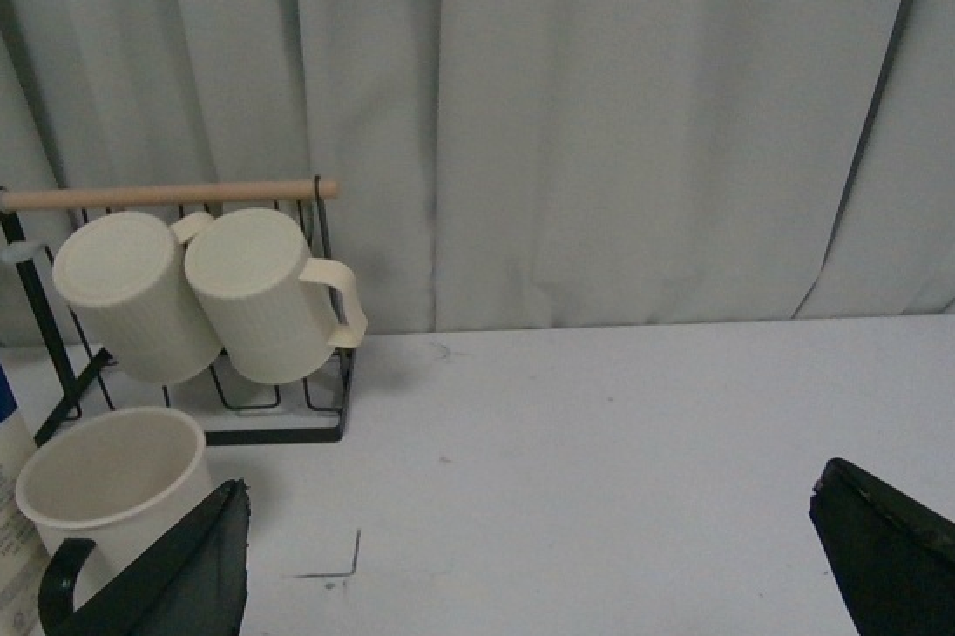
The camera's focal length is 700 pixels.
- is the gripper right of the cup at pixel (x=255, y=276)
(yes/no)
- Yes.
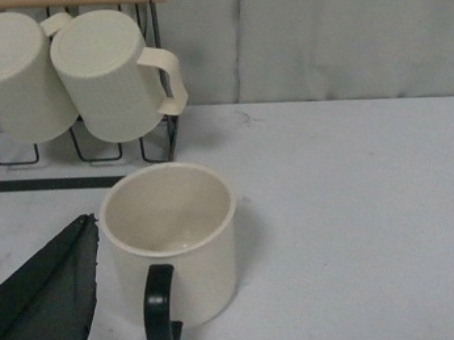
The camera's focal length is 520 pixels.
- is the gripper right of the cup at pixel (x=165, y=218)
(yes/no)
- Yes.
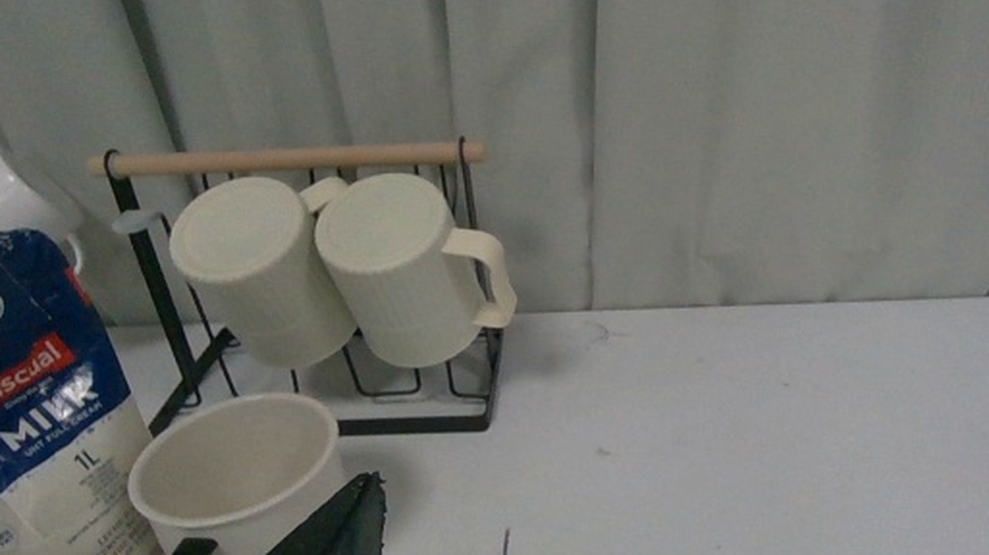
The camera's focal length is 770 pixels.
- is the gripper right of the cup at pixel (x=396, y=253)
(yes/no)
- Yes.
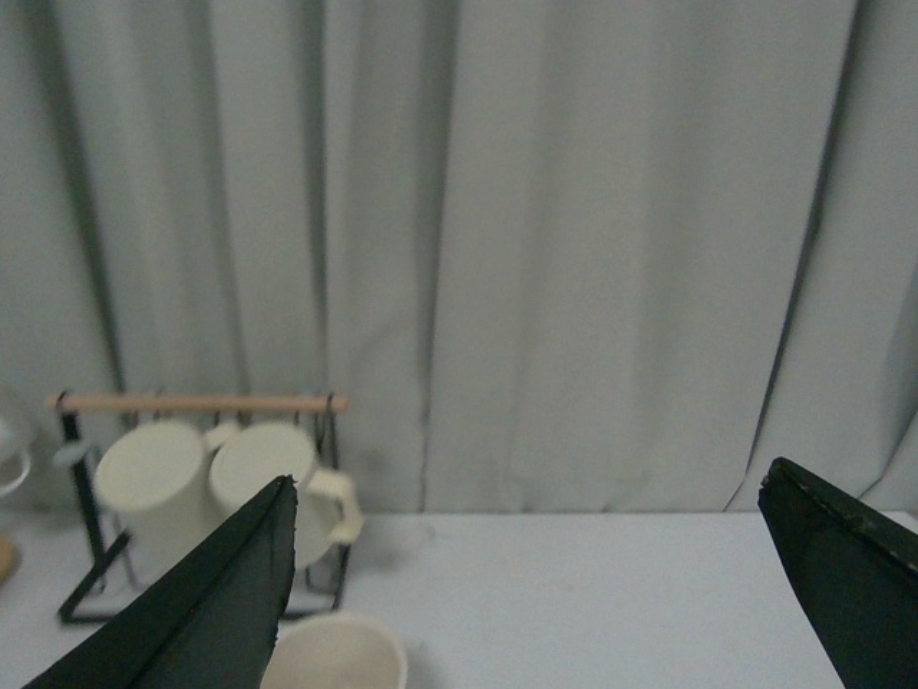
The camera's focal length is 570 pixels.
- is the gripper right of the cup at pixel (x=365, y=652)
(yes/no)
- Yes.
